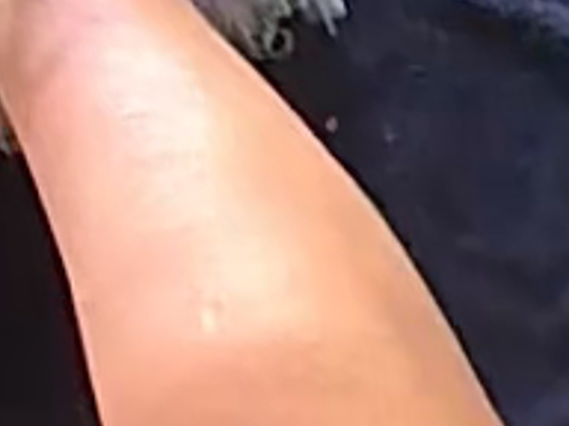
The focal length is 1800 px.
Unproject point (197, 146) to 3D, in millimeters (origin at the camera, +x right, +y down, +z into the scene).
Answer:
(-18, -14, 375)

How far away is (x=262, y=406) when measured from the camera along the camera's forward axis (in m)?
0.309

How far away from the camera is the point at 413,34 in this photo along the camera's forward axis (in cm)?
64.4

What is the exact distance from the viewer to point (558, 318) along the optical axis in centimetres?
56.7

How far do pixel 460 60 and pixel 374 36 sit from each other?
0.032 m

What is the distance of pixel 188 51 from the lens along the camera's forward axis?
40.2 centimetres

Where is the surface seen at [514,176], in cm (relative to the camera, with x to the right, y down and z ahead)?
(7.7, -1.2, 60.3)

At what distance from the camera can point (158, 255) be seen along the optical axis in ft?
1.147

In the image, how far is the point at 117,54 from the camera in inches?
15.53

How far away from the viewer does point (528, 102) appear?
0.622 meters

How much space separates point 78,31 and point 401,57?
0.255 metres

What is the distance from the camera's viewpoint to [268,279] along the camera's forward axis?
334mm

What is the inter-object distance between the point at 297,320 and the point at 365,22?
33.5 centimetres

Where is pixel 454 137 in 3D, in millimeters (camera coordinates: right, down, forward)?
(58, -26, 616)

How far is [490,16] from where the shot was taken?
646 millimetres

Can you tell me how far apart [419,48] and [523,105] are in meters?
0.046

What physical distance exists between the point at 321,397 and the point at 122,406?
5.5 centimetres
